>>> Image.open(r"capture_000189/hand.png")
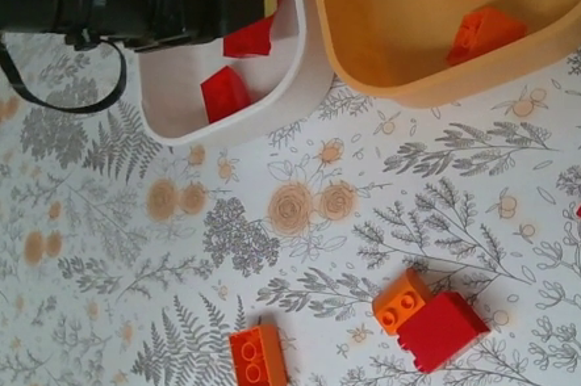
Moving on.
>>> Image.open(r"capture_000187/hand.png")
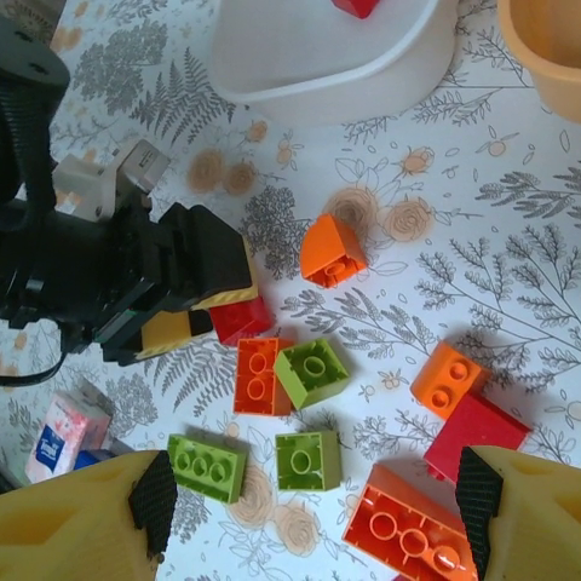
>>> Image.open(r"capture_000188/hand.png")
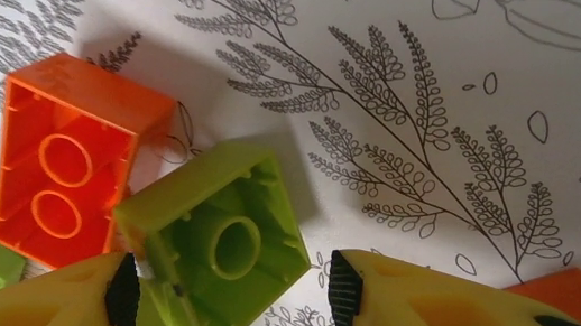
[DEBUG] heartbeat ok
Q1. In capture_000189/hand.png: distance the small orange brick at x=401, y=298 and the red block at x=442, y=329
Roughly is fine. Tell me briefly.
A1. Around 30 millimeters, point to point.

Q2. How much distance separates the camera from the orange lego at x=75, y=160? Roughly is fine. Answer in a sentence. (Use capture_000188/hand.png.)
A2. The camera is 99 millimeters from the orange lego at x=75, y=160.

